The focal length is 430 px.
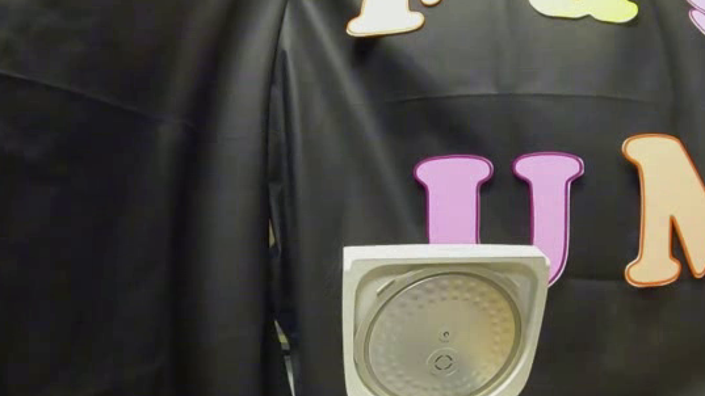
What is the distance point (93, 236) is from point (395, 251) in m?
0.347

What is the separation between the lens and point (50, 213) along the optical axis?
0.363 metres

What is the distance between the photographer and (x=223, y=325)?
62.9cm

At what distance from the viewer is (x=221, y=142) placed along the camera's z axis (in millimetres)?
697

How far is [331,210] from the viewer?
791 millimetres

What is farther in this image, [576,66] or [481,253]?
[576,66]

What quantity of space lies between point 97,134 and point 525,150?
2.263 ft

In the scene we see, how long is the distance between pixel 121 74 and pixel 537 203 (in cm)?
71.0

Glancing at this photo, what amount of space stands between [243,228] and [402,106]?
40.8cm

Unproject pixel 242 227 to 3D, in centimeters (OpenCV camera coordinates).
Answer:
(-18.9, 5.3, 69.8)

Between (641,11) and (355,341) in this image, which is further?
(641,11)

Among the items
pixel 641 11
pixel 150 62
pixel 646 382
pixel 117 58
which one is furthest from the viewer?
pixel 641 11

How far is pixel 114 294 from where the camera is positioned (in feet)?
1.440

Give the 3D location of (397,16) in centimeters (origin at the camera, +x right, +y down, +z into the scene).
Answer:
(8.4, -46.3, 85.2)

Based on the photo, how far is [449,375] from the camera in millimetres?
425

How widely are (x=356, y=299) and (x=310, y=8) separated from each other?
31.23 inches

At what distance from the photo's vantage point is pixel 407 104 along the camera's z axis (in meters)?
0.821

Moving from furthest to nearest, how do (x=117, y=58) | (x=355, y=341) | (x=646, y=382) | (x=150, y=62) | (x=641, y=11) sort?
1. (x=641, y=11)
2. (x=646, y=382)
3. (x=150, y=62)
4. (x=117, y=58)
5. (x=355, y=341)

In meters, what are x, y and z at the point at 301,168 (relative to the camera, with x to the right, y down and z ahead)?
(-0.096, -0.064, 0.782)

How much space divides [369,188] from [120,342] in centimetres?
54.8

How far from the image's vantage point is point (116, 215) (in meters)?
0.459

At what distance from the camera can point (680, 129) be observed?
620 millimetres

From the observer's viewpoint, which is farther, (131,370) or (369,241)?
(369,241)
